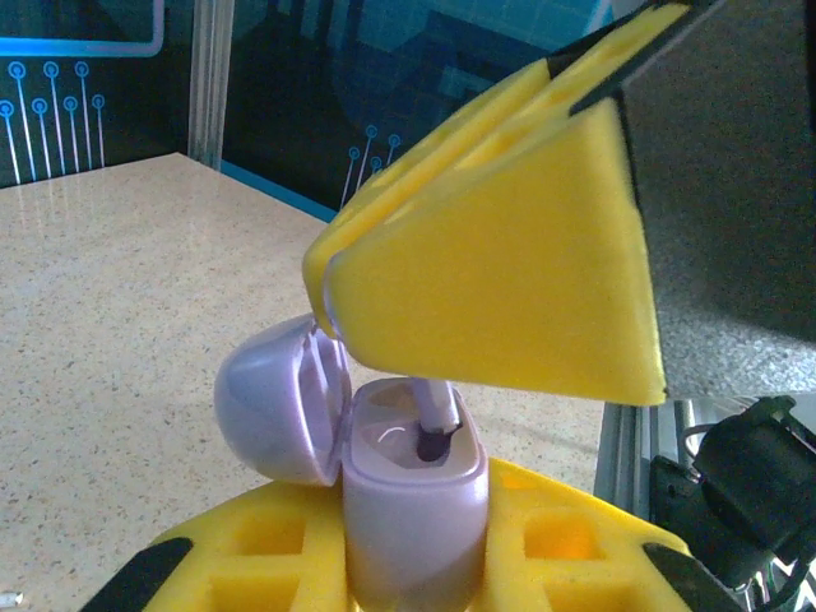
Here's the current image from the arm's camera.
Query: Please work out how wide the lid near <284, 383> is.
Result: 2.1 cm
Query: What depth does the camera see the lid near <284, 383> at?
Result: 6.0 cm
